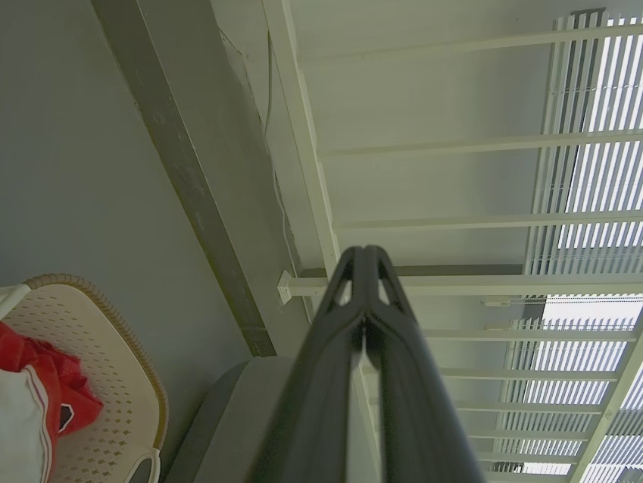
The estimated depth of the surface at x=27, y=362 from the camera is 39.2 cm.
From the viewpoint of this photo, the surface at x=586, y=412 is 104.6 cm away.
A straight line from the surface at x=27, y=112 to the surface at x=261, y=299 would be 56.0 cm long.
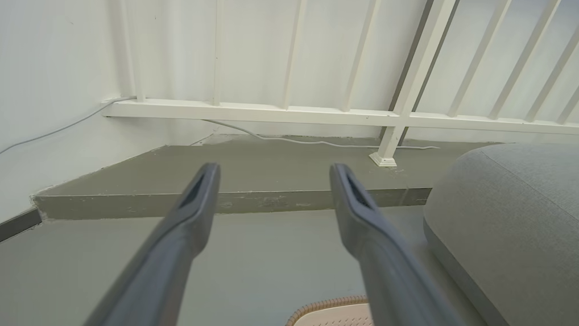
The estimated depth of the surface at x=565, y=37 from the camera is 89.1 cm.
From the viewpoint of this photo, the surface at x=306, y=38 is 88.0 cm away.
A straight line from the surface at x=512, y=162 to the surface at x=565, y=37 would be 70.3 cm long.
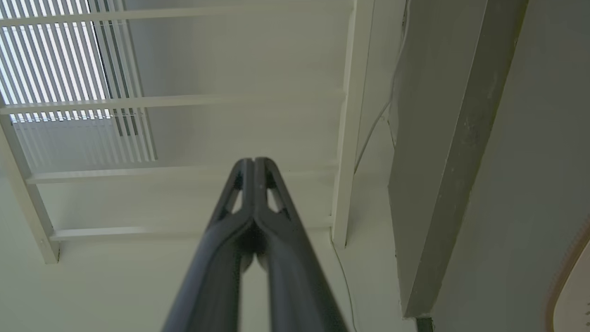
The estimated depth of the surface at x=187, y=188 from the camera is 97.3 cm.
From the viewpoint of this photo, the surface at x=391, y=16 is 86.8 cm away.
A straight line from the surface at x=31, y=14 to the surface at x=29, y=186 would be 41.3 cm long.
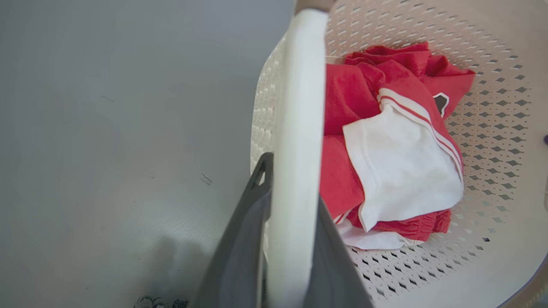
The estimated depth of the surface at x=120, y=92 from the camera is 26.5 cm.
From the viewpoint of this photo, the surface at x=112, y=167 is 28.8 cm away.
A straight line from the surface at x=455, y=76 to the surface at x=388, y=71 would be 8.6 cm long.
